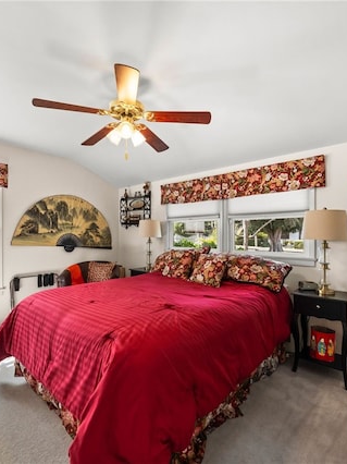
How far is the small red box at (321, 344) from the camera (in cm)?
248.6
